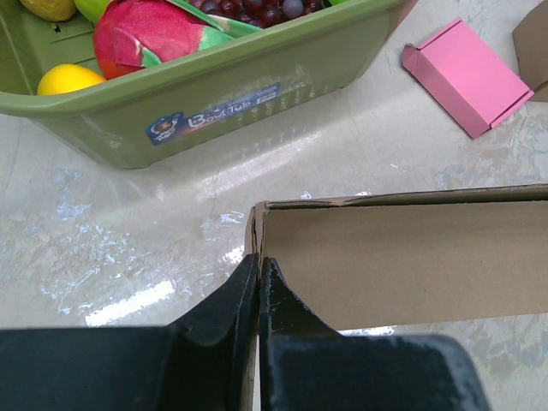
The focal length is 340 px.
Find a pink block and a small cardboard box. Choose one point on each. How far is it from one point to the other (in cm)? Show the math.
Pink block: pixel (455, 66), depth ≈ 38.8 cm
Small cardboard box: pixel (442, 256), depth ≈ 17.0 cm
Offset in the image plane ≈ 22.8 cm
Depth offset = 38.8 - 17.0 = 21.8 cm
Straight-line distance = √(offset in the image plane² + depth offset²) = √(22.8² + 21.8²) = 31.5 cm
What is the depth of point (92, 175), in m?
0.34
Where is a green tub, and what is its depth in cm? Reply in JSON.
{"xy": [134, 120], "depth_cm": 23.2}
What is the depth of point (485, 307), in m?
0.17
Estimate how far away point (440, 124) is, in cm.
39.8
